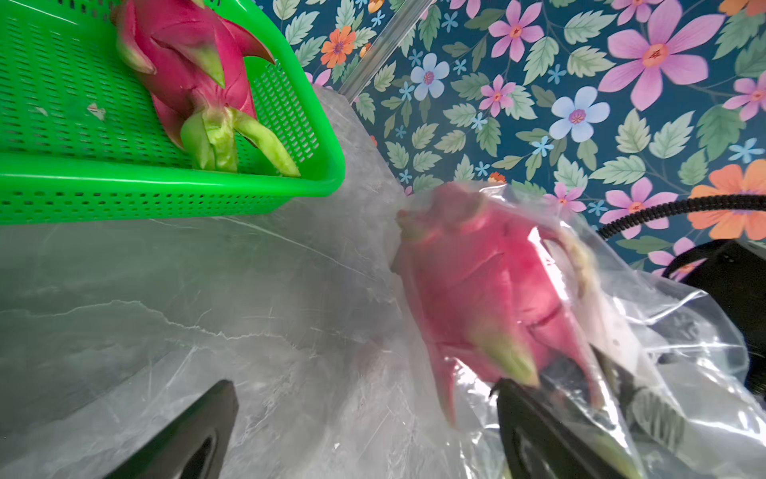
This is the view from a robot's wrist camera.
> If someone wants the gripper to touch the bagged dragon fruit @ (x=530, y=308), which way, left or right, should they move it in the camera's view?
right
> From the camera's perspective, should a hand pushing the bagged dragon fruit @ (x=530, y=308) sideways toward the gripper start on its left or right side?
right
